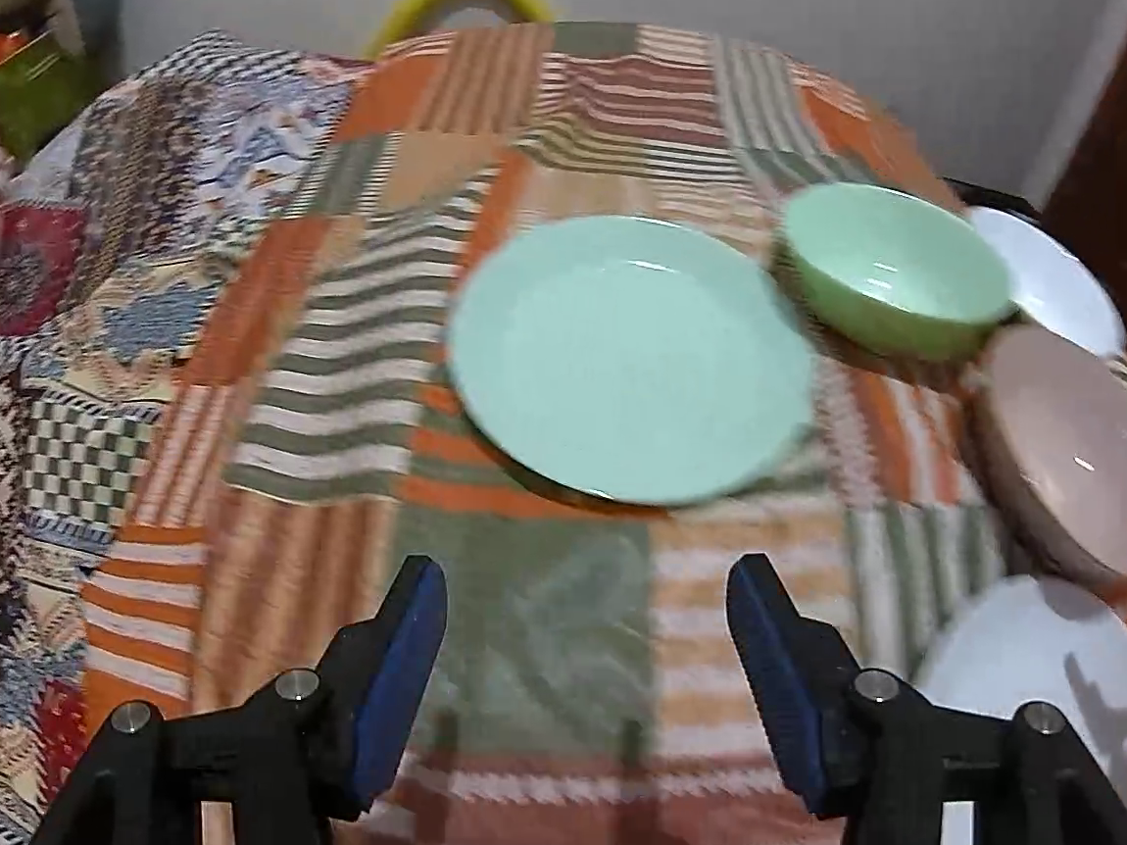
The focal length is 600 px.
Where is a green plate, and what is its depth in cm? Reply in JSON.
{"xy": [629, 358], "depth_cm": 30.5}
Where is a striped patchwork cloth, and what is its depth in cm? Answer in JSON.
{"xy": [531, 642], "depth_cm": 21.6}
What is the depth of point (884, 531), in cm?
23.7
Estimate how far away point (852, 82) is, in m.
1.449
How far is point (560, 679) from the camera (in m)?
0.210
